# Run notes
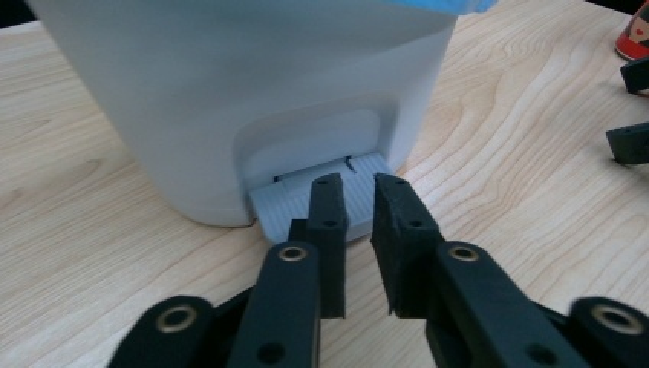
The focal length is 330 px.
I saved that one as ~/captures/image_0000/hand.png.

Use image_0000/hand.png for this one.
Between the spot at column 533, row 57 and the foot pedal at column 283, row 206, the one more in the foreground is the foot pedal at column 283, row 206.
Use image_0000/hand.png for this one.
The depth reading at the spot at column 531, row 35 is 32.1 cm.
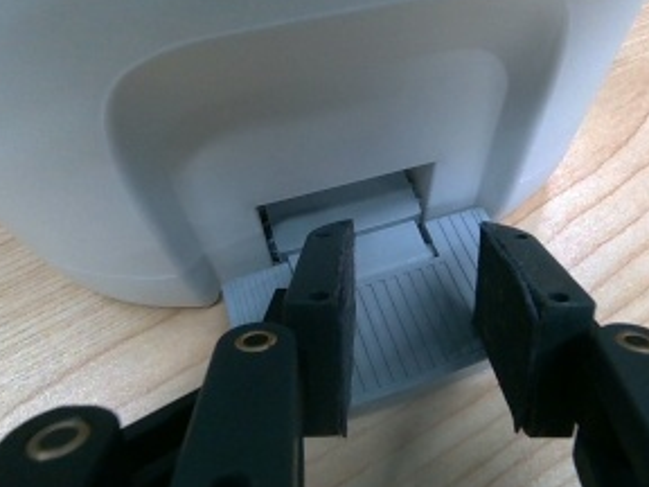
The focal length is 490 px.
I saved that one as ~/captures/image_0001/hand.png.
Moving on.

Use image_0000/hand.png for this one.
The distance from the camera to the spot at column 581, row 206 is 18.9 cm.
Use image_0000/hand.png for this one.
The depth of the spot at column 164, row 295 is 15.3 cm.
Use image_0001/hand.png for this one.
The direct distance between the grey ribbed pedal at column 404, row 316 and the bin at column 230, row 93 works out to 5.3 cm.
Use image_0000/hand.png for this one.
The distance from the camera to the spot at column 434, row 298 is 7.5 cm.
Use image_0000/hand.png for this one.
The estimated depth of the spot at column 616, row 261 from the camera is 16.6 cm.
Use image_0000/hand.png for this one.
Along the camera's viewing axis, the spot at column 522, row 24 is 33.7 cm out.
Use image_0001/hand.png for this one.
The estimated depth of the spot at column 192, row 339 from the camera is 12.3 cm.
